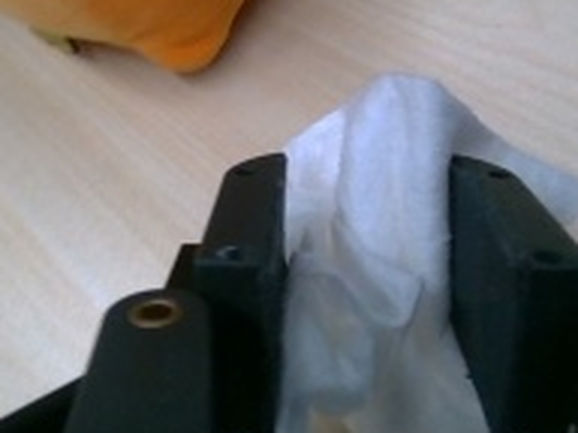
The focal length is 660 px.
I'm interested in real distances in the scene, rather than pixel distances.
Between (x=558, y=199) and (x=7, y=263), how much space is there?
13.8 centimetres

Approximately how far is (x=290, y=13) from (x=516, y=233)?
12.8 centimetres

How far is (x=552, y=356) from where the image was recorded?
74mm

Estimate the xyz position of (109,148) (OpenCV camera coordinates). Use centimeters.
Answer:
(-5.0, -1.9, 18.4)

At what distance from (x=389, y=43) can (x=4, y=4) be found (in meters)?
0.100

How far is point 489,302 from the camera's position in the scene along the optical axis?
0.081 meters

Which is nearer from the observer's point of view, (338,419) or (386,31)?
(338,419)

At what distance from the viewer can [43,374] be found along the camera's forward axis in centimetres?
16.3

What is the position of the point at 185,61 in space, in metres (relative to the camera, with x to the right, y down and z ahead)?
(-0.028, -0.042, 0.177)

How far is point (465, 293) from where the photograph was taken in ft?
0.298

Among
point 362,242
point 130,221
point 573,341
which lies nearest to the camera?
point 573,341

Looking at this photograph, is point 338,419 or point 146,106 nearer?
point 338,419

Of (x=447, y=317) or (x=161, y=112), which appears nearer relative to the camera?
(x=447, y=317)

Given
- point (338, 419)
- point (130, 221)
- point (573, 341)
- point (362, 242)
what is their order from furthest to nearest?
point (130, 221), point (338, 419), point (362, 242), point (573, 341)

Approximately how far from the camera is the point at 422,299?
9.4 cm

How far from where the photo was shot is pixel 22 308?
17.1 cm

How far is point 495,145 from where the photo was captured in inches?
4.93

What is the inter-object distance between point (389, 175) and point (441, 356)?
2.7 cm

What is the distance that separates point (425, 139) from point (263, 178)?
2.6 cm

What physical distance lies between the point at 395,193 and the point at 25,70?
152 millimetres

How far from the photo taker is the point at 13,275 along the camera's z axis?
0.577 ft

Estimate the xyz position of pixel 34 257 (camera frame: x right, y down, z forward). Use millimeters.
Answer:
(-67, 11, 176)

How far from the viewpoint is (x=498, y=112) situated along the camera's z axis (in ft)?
0.519
